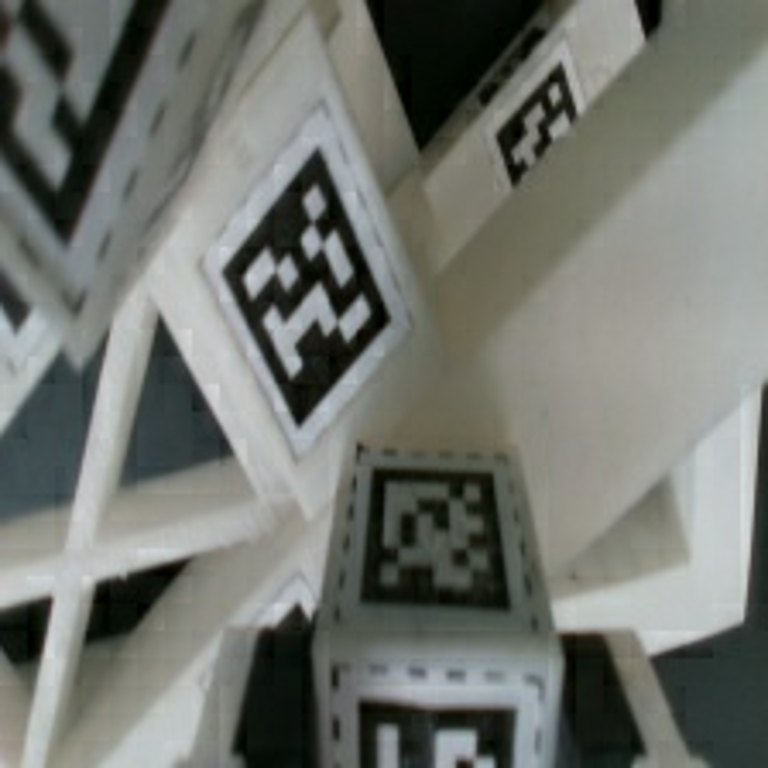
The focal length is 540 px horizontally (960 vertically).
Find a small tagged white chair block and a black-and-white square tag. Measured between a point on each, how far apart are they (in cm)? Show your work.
Small tagged white chair block: pixel (437, 636), depth ~ 6.1 cm
Black-and-white square tag: pixel (303, 279), depth ~ 8.1 cm
Difference in the image plane ~ 3.1 cm
Depth difference = 8.1 - 6.1 = 2.0 cm
Total distance = sqrt(difference in the image plane**2 + depth difference**2) = sqrt(3.1**2 + 2.0**2) = 3.7 cm
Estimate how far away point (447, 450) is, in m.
0.087
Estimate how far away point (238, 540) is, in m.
0.100
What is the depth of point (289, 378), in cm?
8.5
